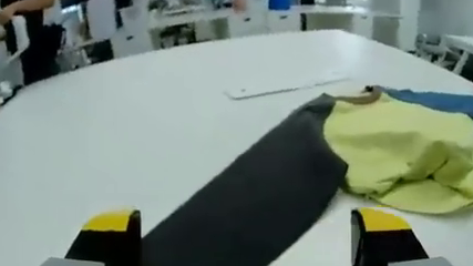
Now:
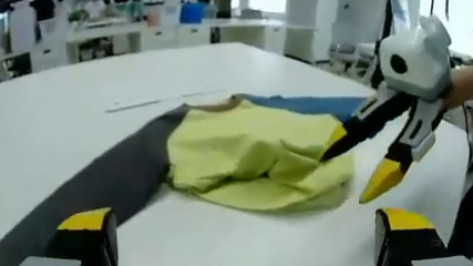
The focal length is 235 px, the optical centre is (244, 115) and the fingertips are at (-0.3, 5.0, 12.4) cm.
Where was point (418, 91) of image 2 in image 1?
out of view
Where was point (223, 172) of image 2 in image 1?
[397, 173]
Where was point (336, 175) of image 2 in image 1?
out of view
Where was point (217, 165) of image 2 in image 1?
[390, 165]
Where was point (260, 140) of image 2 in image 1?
[438, 139]
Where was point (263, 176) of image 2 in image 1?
[429, 178]
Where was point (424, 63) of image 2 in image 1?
out of view
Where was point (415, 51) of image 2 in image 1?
out of view
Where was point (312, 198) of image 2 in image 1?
out of view
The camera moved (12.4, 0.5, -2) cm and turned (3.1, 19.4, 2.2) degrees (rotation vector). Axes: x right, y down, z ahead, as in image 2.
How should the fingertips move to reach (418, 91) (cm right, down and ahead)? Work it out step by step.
Match in image 1: out of view, so can't triangulate
Estimated depth ≈ 19.2 cm
Right of the camera ≈ 17.7 cm
Down from the camera ≈ -2.4 cm
Offset = (right, down, depth) − fingertips = (17.7, -2.4, 19.2) − (-0.3, 5.0, 12.4) = (18.0, -7.4, 6.8) cm
Between the fingers? no
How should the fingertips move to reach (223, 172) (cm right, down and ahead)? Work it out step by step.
Match in image 1: (397, 173)
Lens distortion: too large to triangulate
Estimated depth ≈ 28.9 cm
Right of the camera ≈ -2.7 cm
Down from the camera ≈ 7.2 cm
Offset = (right, down, depth) − fingertips = (-2.7, 7.2, 28.9) − (-0.3, 5.0, 12.4) = (-2.4, 2.2, 16.5) cm
Between the fingers? no
